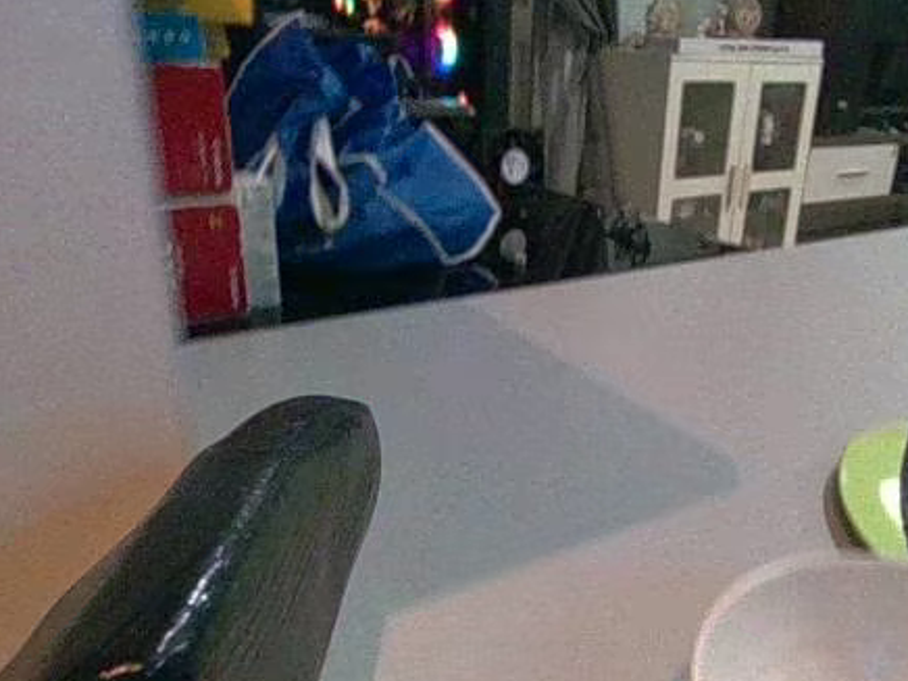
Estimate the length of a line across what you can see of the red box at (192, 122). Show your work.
True size ≈ 10.2 cm
Opposite edges: (187, 64), (199, 193)
Size in the image = √((199 − 187)² + (193 − 64)²) = 130 px
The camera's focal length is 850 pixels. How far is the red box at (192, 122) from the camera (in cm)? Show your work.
Distance from the camera = focal length × true size / size in the image = 850 × 10.2 / 130 = 66.7 cm
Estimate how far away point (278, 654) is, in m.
0.073
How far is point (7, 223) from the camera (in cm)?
11.7
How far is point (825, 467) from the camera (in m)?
0.539
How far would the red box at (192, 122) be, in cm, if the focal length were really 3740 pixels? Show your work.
Distance from the camera = focal length × true size / size in the image = 3740 × 10.2 / 130 = 293.4 cm
